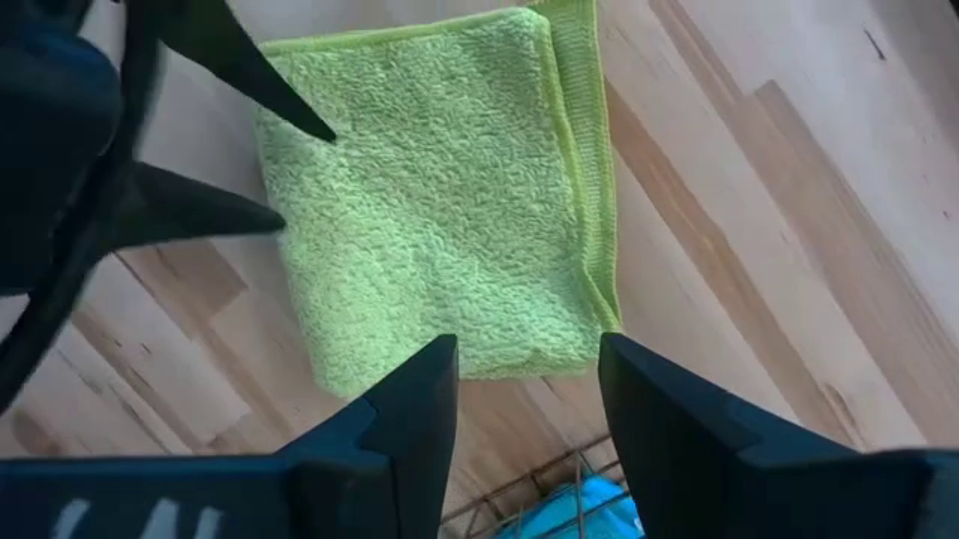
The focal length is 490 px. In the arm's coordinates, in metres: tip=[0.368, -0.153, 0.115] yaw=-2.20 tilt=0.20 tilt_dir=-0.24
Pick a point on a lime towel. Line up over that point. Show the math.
Lime towel: pixel (447, 210)
Spot straight below the gripper: (529, 271)
Offset right in the image ≈ -0.036 m
Offset up in the image ≈ 0.027 m
Image right, in the arm's axes = (cos(yaw), sin(yaw)) = (cos(-2.20), sin(-2.20)) = (-0.589, -0.808)
Image up, in the arm's axes = (-sin(yaw), cos(yaw)) = (0.808, -0.589)
Move = offset right × image right + offset up × image up = -0.036 × (-0.589, -0.808) + 0.027 × (0.808, -0.589) = (0.043, 0.013) m
Target = tip + move = (0.368, -0.153) + (0.043, 0.013) = (0.411, -0.140) m
Length of the move = √(0.043² + 0.013²) = 0.045 m
Lined up already (within 0.02 m)? 0.045 ≥ 0.02, so no
